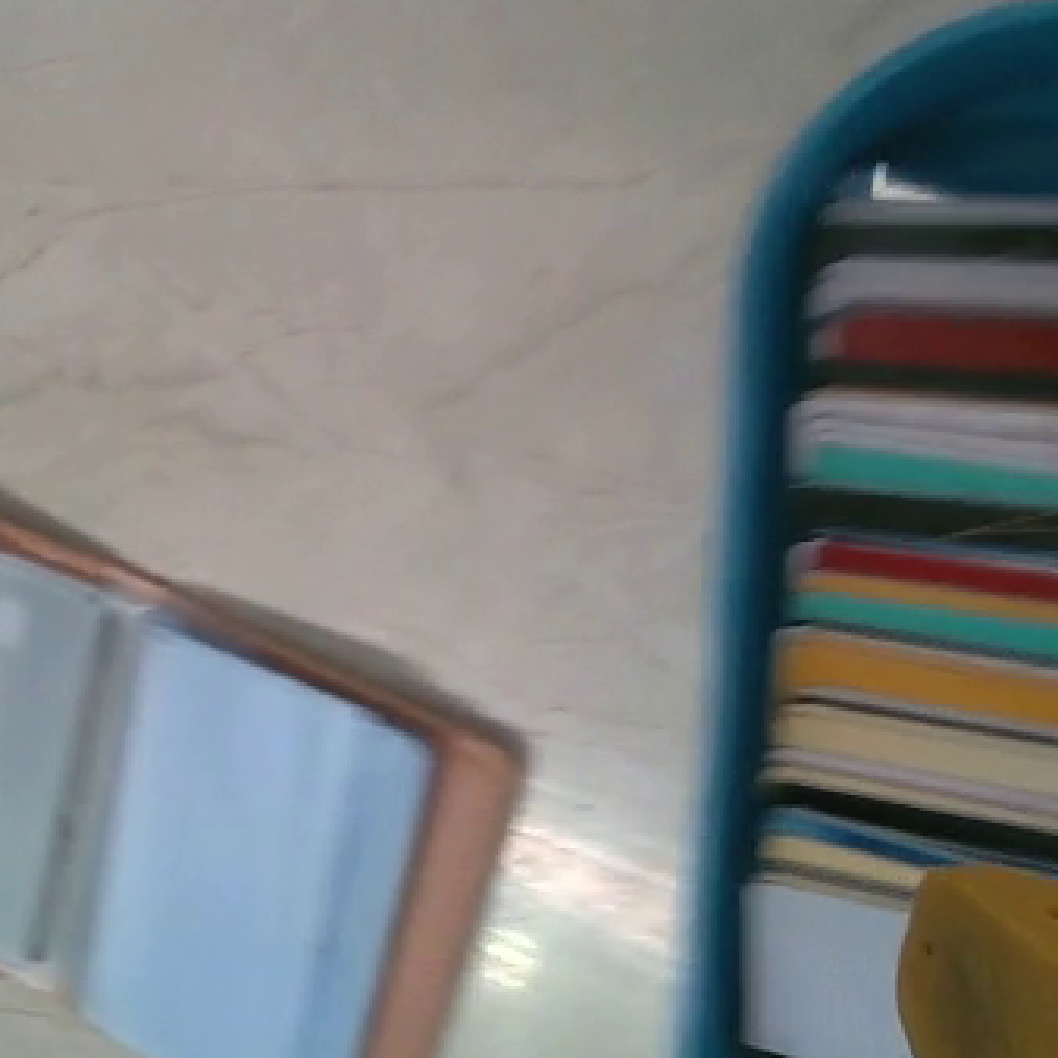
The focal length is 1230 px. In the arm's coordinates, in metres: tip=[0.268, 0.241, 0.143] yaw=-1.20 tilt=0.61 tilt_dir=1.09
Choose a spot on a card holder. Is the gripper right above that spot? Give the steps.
Card holder: at (126, 793)
Spot straight below the gripper: (723, 671)
Error right in the image ≈ -0.126 m
Error up in the image ≈ -0.034 m
Image right, in the arm's axes = (cos(yaw), sin(yaw)) = (cos(-1.20), sin(-1.20)) = (0.362, -0.932)
Image up, in the arm's axes = (-sin(yaw), cos(yaw)) = (0.932, 0.362)
Move = error right * image right + error up * image up = -0.126 * (0.362, -0.932) + (-0.034) * (0.932, 0.362) = (-0.077, 0.105) m
New position = tip + move = (0.268, 0.241) + (-0.077, 0.105) = (0.191, 0.346) m
Distance to move = sqrt((-0.077)^2 + 0.105^2) = 0.130 m
Lined up (within 0.02 m)? 0.130 >= 0.02, so no
